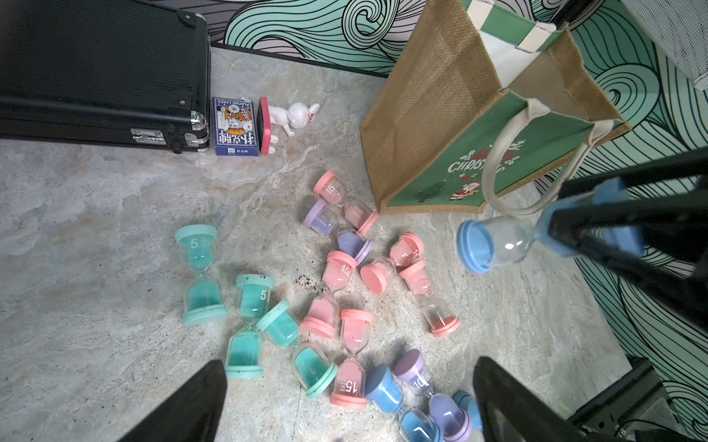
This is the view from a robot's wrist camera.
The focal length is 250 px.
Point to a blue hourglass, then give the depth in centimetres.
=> (494, 245), 20.3 centimeters
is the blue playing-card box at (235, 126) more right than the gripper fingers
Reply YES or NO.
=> NO
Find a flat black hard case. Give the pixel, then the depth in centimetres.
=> (95, 69), 29.0 centimeters
